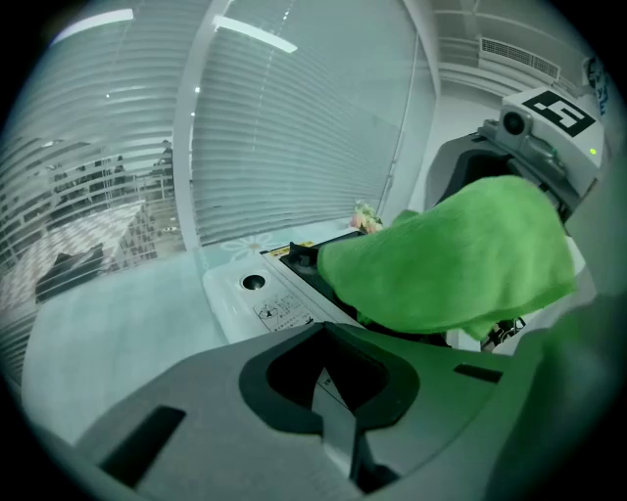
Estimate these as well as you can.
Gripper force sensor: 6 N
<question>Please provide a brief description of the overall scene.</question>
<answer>The wide-angle view shows an indoor room in which a green cloth lies over a white and black appliance on a pale table. A gripper with a black-and-white marker is positioned on the right, and grey gripper parts fill the foreground. Glass panels with slatted blinds stand in the background.</answer>
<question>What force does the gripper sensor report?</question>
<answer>6 newtons</answer>
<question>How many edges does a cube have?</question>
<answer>Twelve edges</answer>
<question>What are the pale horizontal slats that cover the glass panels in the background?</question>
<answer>They are window blinds.</answer>
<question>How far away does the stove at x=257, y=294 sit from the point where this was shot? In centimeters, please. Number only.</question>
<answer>13.3</answer>
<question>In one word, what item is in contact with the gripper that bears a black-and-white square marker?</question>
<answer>Cloth</answer>
